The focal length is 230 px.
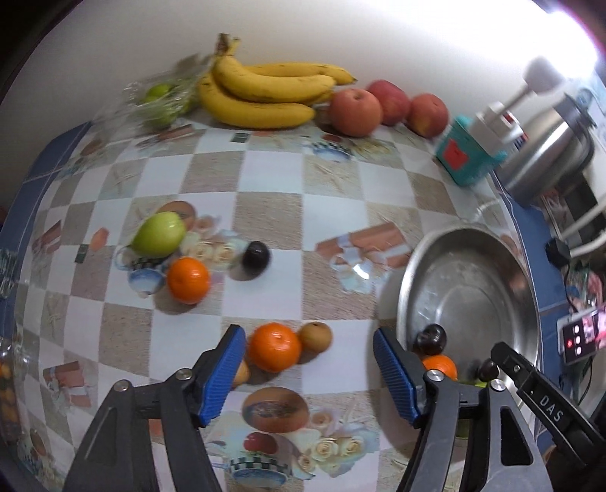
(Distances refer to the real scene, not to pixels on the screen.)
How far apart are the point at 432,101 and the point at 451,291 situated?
30.4cm

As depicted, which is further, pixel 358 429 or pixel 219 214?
pixel 219 214

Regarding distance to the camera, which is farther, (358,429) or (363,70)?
(363,70)

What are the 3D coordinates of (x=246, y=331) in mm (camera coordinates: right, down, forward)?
(-49, 53, 180)

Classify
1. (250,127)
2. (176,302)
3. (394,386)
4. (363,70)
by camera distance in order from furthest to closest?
1. (363,70)
2. (250,127)
3. (176,302)
4. (394,386)

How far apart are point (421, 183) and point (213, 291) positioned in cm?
27.7

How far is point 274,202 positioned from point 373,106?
18.5cm

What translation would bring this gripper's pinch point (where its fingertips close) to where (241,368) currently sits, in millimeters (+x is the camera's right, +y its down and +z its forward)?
(-47, 38, 20)

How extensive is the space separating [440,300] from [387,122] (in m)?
0.277

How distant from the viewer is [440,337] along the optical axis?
0.174m

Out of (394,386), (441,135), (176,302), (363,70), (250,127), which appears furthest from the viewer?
(441,135)

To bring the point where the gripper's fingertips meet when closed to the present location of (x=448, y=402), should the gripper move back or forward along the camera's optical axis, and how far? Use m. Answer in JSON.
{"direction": "back", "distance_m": 0.075}

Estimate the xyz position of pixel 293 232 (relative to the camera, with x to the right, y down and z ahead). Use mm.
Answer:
(-13, -32, 215)

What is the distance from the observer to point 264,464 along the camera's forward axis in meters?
0.137

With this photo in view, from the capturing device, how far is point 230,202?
21.8 cm

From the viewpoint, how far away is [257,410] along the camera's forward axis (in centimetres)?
15.8

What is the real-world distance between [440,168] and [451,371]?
0.283 m

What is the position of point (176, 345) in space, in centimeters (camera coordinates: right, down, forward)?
(-11.0, 6.7, 16.7)

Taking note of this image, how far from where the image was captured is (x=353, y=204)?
235 mm

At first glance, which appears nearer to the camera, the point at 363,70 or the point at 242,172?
the point at 242,172

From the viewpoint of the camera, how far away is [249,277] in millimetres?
196

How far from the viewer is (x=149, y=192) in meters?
0.213

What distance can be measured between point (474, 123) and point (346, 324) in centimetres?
28.5

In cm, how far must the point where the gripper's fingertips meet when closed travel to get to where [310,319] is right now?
6.1

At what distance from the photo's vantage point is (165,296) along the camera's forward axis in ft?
0.592

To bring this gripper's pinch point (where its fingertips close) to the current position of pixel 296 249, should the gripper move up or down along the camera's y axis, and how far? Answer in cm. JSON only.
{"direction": "up", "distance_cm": 5.0}

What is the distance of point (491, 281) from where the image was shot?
0.747 feet
